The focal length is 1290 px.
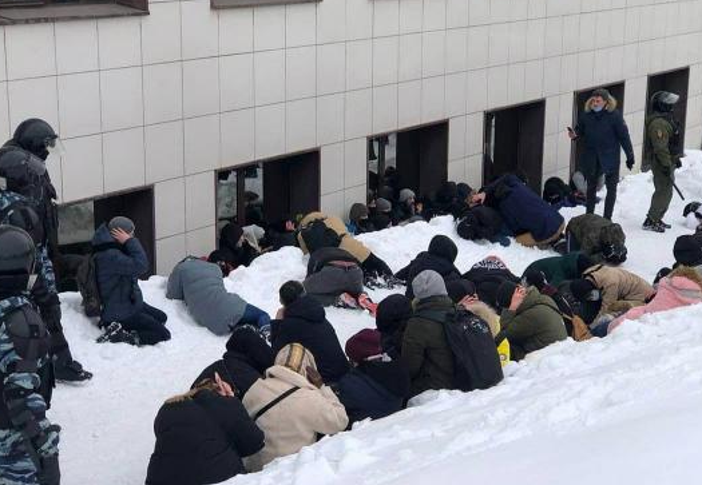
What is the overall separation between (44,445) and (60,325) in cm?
314

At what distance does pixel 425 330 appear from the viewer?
27.6 ft

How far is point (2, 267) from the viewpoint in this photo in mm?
5968

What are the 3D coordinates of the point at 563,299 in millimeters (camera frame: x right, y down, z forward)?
(1738, 470, 10558)

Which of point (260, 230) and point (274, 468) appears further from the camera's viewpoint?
point (260, 230)

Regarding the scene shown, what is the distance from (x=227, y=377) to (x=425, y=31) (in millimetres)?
8979

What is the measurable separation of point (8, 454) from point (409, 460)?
6.49 ft

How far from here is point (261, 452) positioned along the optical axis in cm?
724

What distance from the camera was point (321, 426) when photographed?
7383 mm

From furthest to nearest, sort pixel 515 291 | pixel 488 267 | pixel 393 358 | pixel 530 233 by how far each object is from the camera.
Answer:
pixel 530 233, pixel 488 267, pixel 515 291, pixel 393 358

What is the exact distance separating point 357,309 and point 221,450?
5090mm

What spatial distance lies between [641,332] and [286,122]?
5.36 metres

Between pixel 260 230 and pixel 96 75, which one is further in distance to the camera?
pixel 260 230

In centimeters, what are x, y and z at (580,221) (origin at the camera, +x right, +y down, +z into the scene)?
(255, -24, 1435)

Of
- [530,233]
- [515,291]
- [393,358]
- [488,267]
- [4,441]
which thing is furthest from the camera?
[530,233]

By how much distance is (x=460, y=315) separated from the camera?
27.7 feet

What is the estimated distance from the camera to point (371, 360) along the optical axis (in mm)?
8266

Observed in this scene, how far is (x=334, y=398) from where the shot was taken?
25.3 ft

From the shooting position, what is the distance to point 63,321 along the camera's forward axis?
10015mm

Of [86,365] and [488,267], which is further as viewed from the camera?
[488,267]

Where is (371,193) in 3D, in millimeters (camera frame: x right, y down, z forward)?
(250, -618, 16134)

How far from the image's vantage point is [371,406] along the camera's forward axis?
8123 mm

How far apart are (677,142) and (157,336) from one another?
8664 mm
